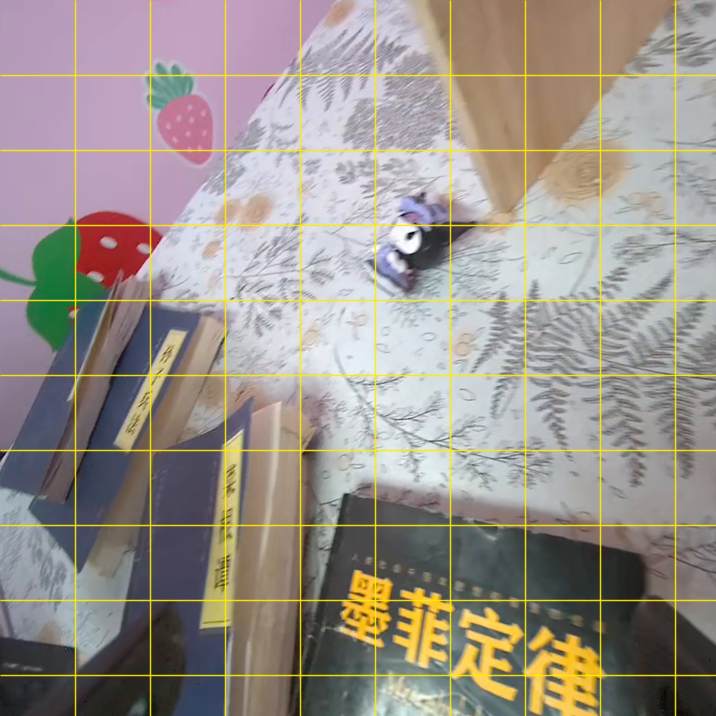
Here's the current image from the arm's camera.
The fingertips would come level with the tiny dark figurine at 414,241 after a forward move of 8.3 in.
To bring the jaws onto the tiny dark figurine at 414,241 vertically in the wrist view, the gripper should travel 1.1 in up.
